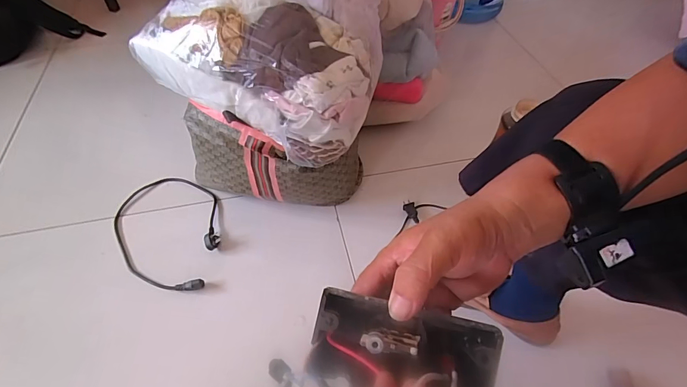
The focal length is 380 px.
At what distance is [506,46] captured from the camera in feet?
4.601

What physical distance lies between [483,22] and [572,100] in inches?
43.10

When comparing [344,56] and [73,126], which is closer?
[344,56]

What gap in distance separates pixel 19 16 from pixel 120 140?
2.038ft

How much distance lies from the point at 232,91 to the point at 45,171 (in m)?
0.712

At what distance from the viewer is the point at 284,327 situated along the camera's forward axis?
0.694m

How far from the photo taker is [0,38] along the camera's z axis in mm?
1168

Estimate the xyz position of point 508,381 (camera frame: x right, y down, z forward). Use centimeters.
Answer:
(28.2, 32.0, 64.0)

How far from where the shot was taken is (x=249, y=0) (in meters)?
0.588

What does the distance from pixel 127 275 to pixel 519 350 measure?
756 millimetres

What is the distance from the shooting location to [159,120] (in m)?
1.042

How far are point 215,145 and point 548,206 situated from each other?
1.966ft

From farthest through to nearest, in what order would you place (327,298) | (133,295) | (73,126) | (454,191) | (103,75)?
(103,75)
(73,126)
(454,191)
(133,295)
(327,298)

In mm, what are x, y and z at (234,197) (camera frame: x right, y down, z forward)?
(-250, 9, 866)

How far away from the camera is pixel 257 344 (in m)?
0.671

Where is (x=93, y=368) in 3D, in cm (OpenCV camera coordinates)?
(-43.1, 30.1, 64.7)

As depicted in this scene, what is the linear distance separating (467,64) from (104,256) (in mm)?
1261

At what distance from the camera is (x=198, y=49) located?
611 millimetres

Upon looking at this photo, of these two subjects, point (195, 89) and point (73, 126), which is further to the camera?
point (73, 126)

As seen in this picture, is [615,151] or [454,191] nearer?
[615,151]

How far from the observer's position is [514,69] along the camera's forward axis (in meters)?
1.410

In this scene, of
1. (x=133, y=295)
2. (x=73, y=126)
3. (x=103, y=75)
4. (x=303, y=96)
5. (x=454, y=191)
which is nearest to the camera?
(x=303, y=96)
